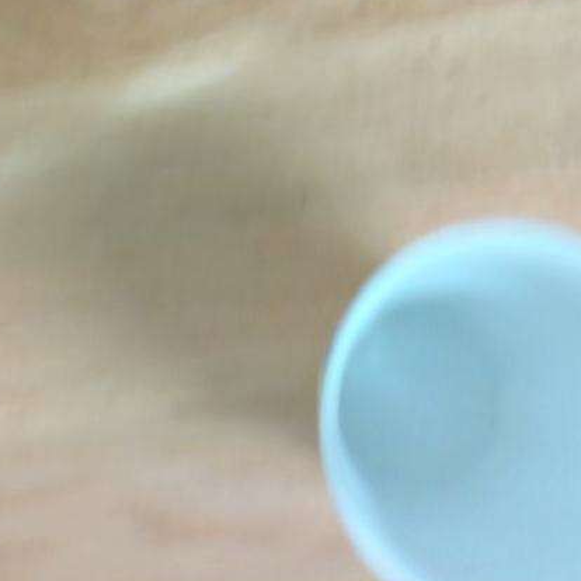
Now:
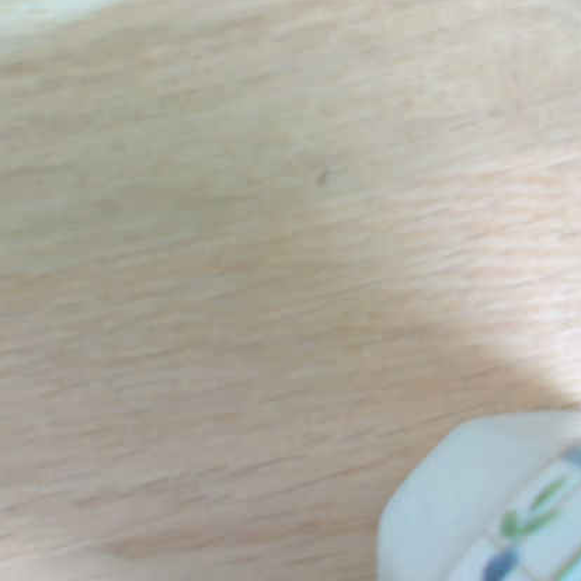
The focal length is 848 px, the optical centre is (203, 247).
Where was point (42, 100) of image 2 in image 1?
[147, 149]
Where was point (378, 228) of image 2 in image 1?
[334, 228]
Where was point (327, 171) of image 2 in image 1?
[306, 195]
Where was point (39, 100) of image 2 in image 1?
[146, 149]
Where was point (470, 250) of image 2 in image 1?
[387, 243]
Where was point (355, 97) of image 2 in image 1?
[323, 154]
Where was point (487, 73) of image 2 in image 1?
[397, 144]
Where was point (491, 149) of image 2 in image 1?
[399, 186]
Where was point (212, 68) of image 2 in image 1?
[243, 134]
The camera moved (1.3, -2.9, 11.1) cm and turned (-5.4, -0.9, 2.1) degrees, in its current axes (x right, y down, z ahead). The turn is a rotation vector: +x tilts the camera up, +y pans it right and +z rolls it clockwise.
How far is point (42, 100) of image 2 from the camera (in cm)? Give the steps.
Same point in image 1: (147, 149)
Lens distortion: small
Without the rotation = (147, 149) rotated by (5.4, 0.9, -2.1) degrees = (155, 69)
Parallax in x = 155 - 42 = 113 px
Pixels from centre = 155 - 203 = -48 px
Depth = (focal length · move right - pixels from centre · move ahead) / parallax = (848 · 1.3 - (-48) · 11.1) / 113 = (1102.4 - (-532.8)) / 113 = 1635.2 / 113 = 14.5 cm
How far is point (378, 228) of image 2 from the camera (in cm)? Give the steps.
Same point in image 1: (334, 228)
Lens distortion: small
Without the rotation = (334, 228) rotated by (5.4, 0.9, -2.1) degrees = (346, 142)
Parallax in y = 142 - 228 = -86 px
Pixels from centre = 142 - 247 = -105 px
Depth = (focal length · move down - pixels from centre · move ahead) / parallax = (848 · (-2.9) - (-105) · 11.1) / (-86) = (-2459.2 - (-1165.5)) / (-86) = -1293.7 / (-86) = 15.0 cm
